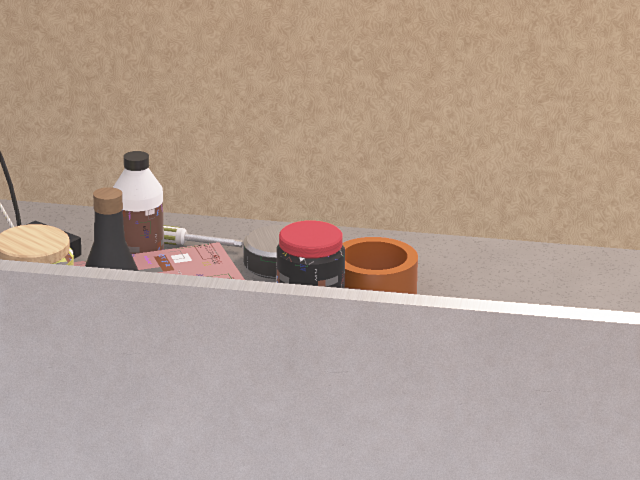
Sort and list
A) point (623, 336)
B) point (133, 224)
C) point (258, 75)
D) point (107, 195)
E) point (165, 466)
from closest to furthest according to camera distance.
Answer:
point (623, 336)
point (165, 466)
point (107, 195)
point (133, 224)
point (258, 75)

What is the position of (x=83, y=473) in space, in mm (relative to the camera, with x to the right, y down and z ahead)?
(-216, 213, 1882)

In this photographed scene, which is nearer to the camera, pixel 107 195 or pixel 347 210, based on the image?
pixel 107 195

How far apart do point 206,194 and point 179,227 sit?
371mm

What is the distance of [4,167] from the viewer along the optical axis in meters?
2.408

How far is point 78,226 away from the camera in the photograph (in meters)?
2.586

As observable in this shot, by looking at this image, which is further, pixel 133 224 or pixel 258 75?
pixel 258 75

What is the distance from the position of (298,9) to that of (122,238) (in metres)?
0.724

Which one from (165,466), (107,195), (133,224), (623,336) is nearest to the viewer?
(623,336)

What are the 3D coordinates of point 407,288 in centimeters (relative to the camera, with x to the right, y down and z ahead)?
(10.1, 5.6, 239.3)

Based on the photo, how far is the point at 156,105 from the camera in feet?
9.388

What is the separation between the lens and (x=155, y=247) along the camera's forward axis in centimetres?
245.7

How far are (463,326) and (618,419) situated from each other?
0.157 meters

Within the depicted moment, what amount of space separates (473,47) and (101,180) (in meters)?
0.570

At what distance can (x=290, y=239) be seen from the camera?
7.571ft

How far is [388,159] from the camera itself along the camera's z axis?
2840 millimetres

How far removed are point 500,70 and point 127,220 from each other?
60.5 centimetres

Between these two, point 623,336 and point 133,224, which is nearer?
point 623,336

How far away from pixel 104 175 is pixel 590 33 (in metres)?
0.715

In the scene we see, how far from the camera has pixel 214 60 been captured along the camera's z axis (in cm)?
281.8

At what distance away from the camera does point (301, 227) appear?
2336 mm

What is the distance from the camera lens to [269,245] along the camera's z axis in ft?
8.079

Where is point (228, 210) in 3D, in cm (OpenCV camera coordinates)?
(-12.9, -4.2, 291.3)
